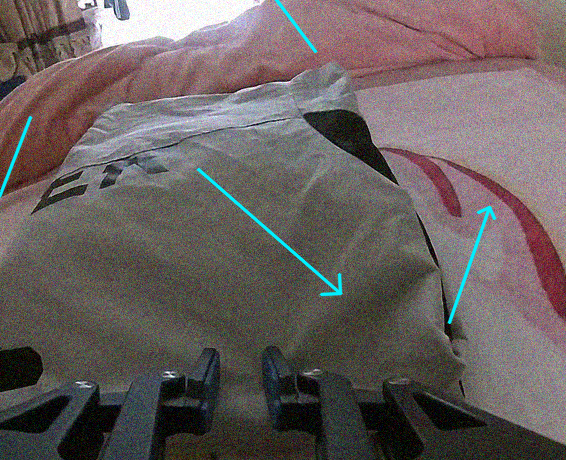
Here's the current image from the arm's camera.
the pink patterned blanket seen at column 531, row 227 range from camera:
204 mm
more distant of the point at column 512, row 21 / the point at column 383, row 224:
The point at column 512, row 21
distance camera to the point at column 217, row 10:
2524 mm
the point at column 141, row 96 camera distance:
606 mm
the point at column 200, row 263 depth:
166 mm
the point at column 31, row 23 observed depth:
1669 mm
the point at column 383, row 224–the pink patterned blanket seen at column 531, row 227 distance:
105 mm
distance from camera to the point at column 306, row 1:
671 mm
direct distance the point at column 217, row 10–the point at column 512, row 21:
2447 mm
